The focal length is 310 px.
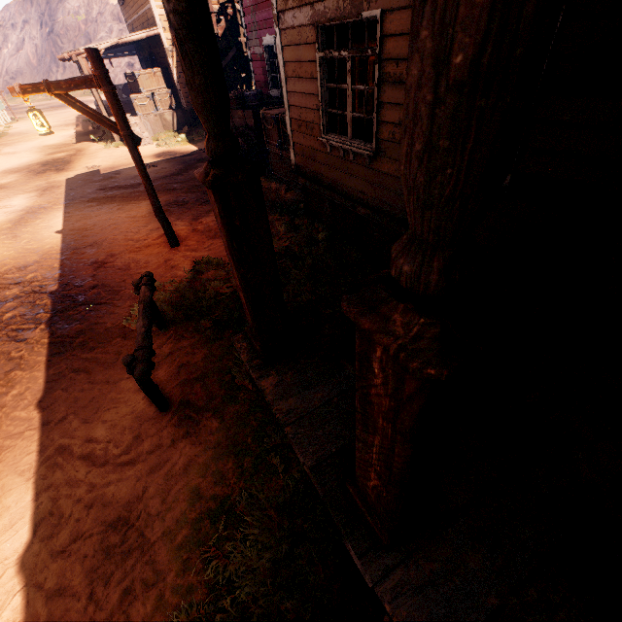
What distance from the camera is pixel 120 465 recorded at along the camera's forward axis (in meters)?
3.32

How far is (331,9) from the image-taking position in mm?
4105

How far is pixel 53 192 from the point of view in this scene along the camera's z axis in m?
10.8

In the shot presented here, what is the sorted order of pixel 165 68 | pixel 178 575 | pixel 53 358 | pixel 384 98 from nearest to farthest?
1. pixel 178 575
2. pixel 384 98
3. pixel 53 358
4. pixel 165 68

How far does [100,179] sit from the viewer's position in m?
11.5

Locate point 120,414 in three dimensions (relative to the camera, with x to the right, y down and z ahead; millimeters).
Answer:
(-2318, 1256, 3775)

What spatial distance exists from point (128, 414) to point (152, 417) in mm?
308

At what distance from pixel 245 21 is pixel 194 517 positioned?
15.5 metres

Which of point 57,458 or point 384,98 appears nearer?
point 57,458

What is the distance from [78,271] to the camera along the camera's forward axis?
257 inches

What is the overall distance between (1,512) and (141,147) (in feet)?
53.2

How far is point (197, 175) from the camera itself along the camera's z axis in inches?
76.5

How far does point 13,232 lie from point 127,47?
23328mm

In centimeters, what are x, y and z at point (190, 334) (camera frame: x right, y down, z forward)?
(-184, 36, 474)

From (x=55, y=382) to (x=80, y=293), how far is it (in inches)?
88.0

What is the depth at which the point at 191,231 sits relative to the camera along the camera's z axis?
743 cm

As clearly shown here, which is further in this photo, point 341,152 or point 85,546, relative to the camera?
point 341,152

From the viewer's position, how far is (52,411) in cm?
391

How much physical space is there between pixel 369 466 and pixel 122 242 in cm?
790

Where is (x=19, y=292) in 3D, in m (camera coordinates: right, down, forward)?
(-5.73, -0.37, 6.12)

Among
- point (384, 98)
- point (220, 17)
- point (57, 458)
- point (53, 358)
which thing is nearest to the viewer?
point (57, 458)

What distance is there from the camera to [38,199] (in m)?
10.4

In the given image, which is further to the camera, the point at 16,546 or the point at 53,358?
the point at 53,358
